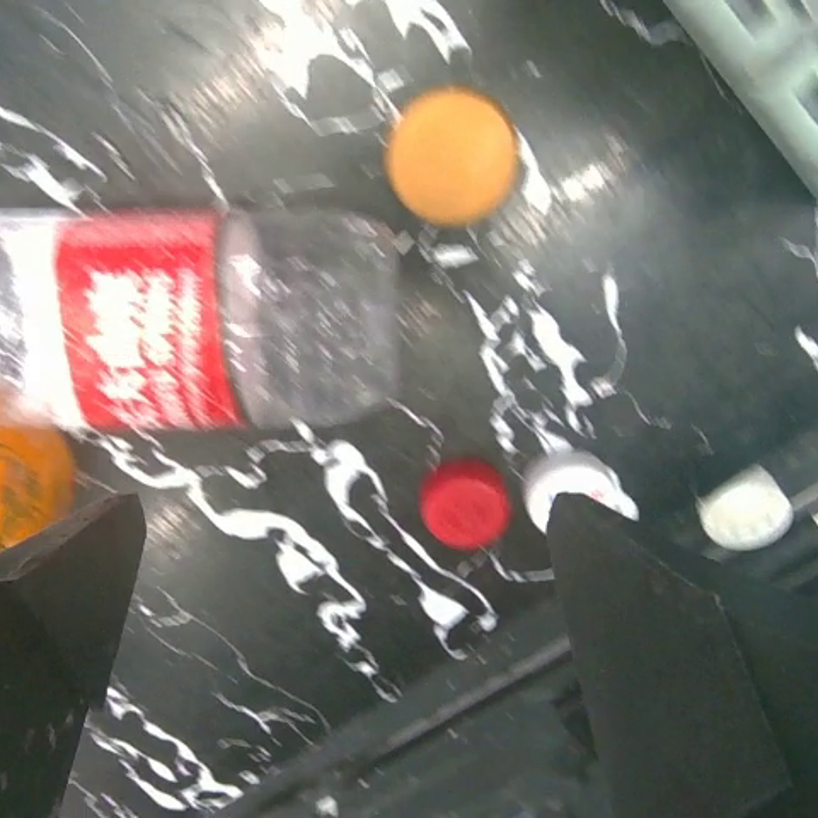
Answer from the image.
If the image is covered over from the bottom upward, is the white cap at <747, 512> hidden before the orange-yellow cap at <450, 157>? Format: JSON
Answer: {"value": "yes"}
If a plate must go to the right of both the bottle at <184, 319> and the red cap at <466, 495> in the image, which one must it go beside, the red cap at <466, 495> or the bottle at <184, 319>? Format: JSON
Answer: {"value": "the red cap"}
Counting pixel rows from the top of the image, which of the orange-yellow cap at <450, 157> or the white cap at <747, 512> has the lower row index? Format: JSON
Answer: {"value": "the orange-yellow cap"}
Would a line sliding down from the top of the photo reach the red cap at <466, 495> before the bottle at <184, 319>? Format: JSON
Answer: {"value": "no"}
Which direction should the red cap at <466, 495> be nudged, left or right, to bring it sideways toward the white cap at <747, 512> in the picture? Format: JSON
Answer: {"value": "right"}
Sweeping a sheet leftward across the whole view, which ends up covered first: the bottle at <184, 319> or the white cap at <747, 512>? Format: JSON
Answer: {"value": "the white cap"}
